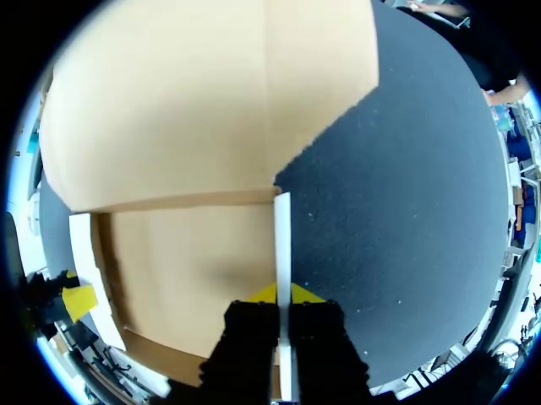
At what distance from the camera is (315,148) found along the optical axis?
0.11 meters

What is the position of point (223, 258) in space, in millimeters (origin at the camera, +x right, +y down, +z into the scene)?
(-39, 28, 110)

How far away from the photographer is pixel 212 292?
4.34 inches

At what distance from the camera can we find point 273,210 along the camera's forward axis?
110 millimetres

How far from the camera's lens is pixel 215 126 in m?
0.11

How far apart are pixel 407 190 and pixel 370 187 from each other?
3.6 centimetres

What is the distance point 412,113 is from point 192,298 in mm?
242

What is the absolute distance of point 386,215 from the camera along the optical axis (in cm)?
11.1

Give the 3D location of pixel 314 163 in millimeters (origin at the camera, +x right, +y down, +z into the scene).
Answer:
(21, -34, 109)

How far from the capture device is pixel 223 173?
10.8 centimetres

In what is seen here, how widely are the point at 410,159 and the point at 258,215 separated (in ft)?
0.41

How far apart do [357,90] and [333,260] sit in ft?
0.44

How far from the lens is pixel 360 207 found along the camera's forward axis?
0.11 m

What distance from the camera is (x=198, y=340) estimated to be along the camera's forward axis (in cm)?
10.8

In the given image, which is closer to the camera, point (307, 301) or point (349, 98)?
point (307, 301)

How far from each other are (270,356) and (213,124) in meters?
0.14

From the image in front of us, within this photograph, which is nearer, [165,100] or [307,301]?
[307,301]

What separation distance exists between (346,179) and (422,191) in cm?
7.2

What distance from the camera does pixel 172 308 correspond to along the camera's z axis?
0.11m

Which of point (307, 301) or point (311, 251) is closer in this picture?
point (307, 301)

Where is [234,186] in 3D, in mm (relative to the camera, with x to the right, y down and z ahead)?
(-31, -19, 108)
